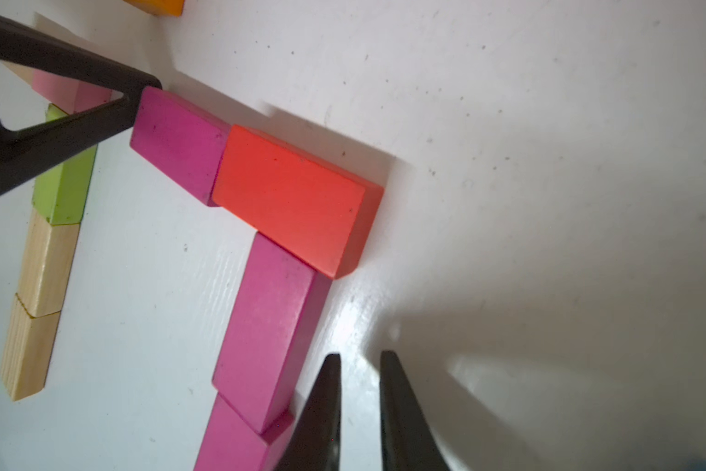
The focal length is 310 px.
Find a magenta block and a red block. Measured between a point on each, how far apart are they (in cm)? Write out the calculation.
Magenta block: pixel (282, 291), depth ≈ 10.2 cm
Red block: pixel (310, 205), depth ≈ 9.4 cm
Offset across the image ≈ 2.9 cm
Depth offset = 10.2 - 9.4 = 0.8 cm
Straight-line distance = √(offset across the image² + depth offset²) = √(2.9² + 0.8²) = 3.0 cm
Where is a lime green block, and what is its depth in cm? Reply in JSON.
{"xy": [61, 185], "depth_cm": 17.2}
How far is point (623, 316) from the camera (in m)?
0.077
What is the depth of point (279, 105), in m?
0.120
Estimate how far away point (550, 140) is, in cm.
8.2
